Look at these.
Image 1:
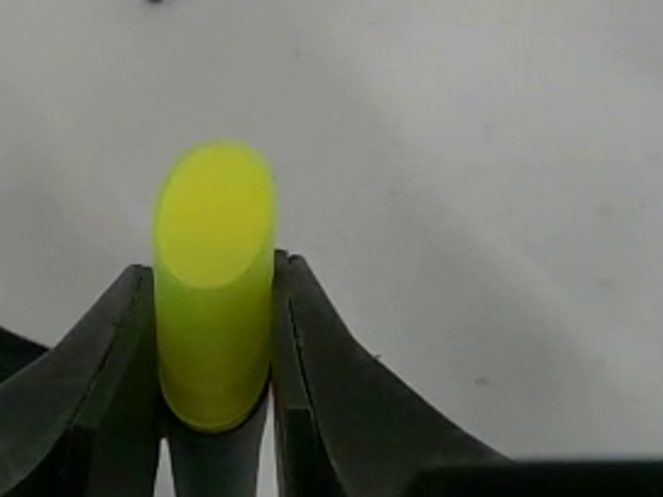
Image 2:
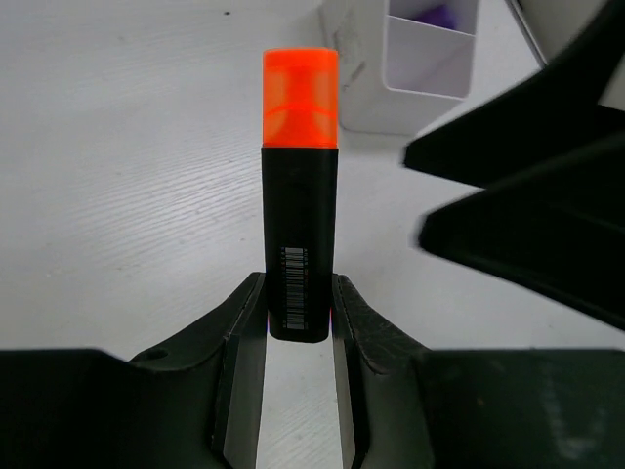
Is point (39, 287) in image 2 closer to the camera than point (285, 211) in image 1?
Yes.

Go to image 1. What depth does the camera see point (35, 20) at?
478 millimetres.

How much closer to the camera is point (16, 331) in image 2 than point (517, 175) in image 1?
63 millimetres.

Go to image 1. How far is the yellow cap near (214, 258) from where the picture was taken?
121 millimetres.

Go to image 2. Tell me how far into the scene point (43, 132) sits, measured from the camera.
253 millimetres.

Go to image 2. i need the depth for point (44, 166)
249 millimetres.

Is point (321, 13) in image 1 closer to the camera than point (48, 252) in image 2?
No.

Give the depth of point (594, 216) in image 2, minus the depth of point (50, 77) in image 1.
-368 millimetres.

